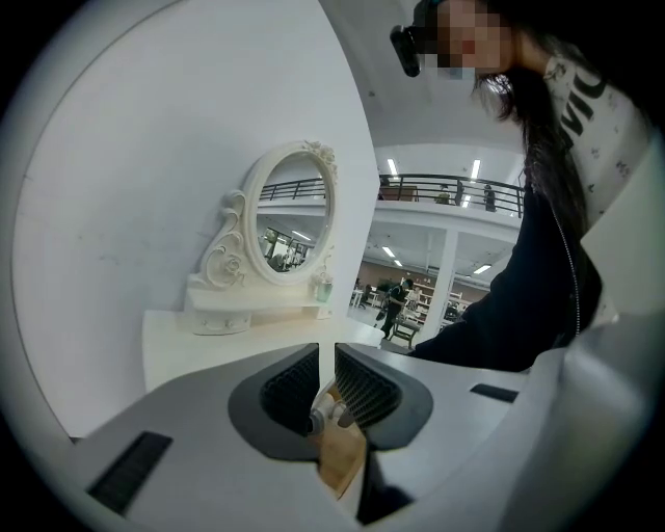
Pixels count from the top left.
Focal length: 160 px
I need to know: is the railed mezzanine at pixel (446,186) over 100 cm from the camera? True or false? true
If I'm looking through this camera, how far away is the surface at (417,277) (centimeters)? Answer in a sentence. Looking through the camera, the surface at (417,277) is about 547.5 cm away.
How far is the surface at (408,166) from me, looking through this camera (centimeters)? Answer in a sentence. Looking through the camera, the surface at (408,166) is about 423.5 cm away.
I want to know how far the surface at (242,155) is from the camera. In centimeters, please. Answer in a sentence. From where the picture was taken, the surface at (242,155) is about 43.0 cm away.
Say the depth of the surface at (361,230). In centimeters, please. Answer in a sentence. From the lens, the surface at (361,230) is about 126.0 cm away.
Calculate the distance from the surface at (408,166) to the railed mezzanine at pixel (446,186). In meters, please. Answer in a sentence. The surface at (408,166) and the railed mezzanine at pixel (446,186) are 2.024 m apart.
